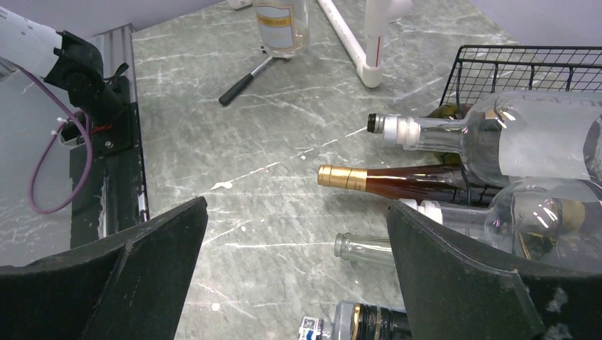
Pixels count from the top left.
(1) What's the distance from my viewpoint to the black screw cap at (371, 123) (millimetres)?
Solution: The camera is 439 mm from the black screw cap at (371, 123).
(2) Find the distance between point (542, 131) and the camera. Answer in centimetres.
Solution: Approximately 25.8 cm.
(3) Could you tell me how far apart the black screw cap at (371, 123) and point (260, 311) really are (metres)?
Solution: The distance is about 0.290 m.
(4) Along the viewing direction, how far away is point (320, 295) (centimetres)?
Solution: Looks like 38.3 cm.
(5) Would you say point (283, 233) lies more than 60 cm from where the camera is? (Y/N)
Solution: N
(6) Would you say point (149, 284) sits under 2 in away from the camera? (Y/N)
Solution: N
